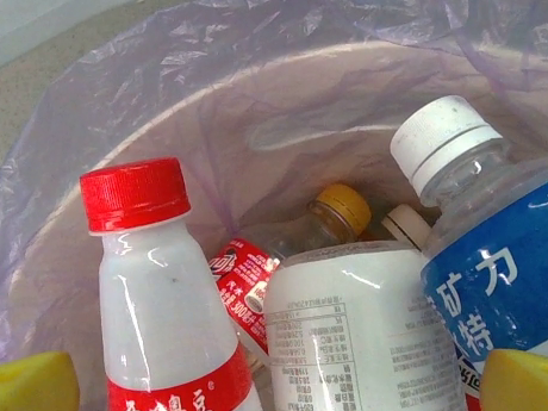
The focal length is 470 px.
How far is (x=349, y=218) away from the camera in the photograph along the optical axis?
25.3 centimetres

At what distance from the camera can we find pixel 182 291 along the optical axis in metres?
0.137

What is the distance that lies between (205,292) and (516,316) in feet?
0.279

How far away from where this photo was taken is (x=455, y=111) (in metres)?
0.157

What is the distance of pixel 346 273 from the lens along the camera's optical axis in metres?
0.153

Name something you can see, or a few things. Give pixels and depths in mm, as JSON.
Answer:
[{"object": "white cap", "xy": [444, 145], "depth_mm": 153}]

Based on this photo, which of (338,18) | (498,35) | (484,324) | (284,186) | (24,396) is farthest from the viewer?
(284,186)

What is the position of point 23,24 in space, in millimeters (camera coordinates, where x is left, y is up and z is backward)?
(160, 116, -294)

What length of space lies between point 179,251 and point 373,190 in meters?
0.156

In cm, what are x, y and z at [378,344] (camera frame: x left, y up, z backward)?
(-3.2, -4.3, -14.6)

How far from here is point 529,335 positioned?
11.2cm

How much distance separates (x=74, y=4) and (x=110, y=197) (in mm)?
229

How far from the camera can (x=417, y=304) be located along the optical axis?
151 mm

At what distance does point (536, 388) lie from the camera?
7.6 cm

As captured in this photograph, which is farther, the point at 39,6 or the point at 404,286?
the point at 39,6

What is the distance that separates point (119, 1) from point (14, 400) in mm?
306

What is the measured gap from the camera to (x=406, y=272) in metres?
0.154

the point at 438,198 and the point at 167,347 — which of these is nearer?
the point at 167,347
